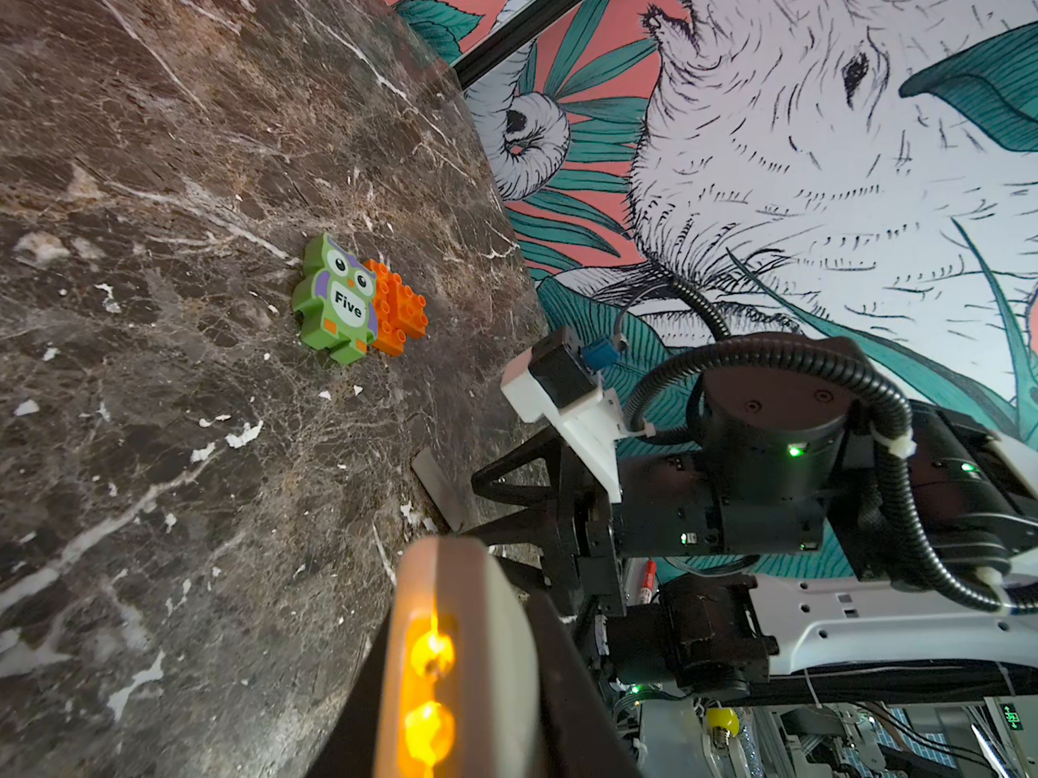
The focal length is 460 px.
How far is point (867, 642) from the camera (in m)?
0.356
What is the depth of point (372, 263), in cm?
34.2
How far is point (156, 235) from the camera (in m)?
0.215
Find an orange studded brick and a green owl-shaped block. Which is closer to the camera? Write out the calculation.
Orange studded brick: at (398, 308), depth ≈ 33.4 cm
Green owl-shaped block: at (335, 291), depth ≈ 28.2 cm
Compare the depths: 28.2 < 33.4
Answer: green owl-shaped block
